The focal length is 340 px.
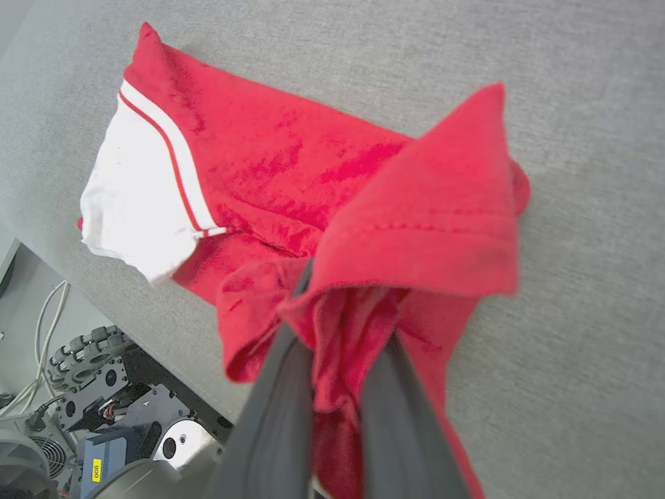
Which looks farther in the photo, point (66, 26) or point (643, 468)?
point (66, 26)

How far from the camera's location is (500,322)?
16.5 centimetres

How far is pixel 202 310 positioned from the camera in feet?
0.775

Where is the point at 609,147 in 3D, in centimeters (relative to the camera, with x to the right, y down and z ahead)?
(13.4, -4.9, 16.0)

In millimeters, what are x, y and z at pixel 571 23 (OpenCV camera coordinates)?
(131, -123, 177)

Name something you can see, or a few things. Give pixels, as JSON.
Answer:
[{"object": "red cloth", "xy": [417, 229]}]

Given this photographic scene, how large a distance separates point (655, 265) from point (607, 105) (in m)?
0.081

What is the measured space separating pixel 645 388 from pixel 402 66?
206 millimetres

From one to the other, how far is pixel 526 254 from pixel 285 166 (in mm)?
146

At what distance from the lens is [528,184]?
0.548ft

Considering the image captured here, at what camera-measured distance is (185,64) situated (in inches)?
10.26

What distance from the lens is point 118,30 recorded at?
1.113ft

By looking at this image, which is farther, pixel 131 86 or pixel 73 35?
pixel 73 35

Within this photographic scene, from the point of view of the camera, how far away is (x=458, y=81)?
0.629 feet

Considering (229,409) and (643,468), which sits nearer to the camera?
(643,468)

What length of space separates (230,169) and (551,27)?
0.209 metres

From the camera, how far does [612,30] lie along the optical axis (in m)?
0.169

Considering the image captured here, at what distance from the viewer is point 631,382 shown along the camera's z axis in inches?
5.63
